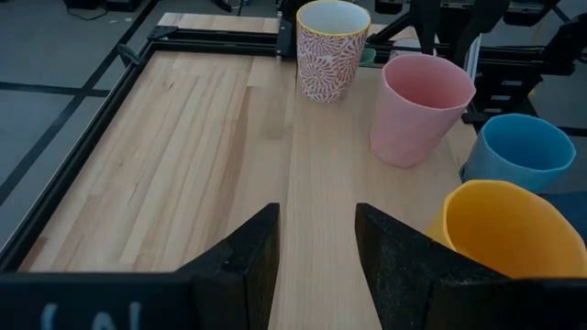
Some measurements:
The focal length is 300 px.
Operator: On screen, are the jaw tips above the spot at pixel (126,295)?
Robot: yes
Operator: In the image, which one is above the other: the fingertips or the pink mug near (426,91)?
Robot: the pink mug near (426,91)
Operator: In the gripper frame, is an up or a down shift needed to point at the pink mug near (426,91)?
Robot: up
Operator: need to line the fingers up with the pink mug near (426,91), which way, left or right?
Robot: right
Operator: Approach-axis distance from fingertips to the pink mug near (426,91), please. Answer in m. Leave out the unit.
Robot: 0.244
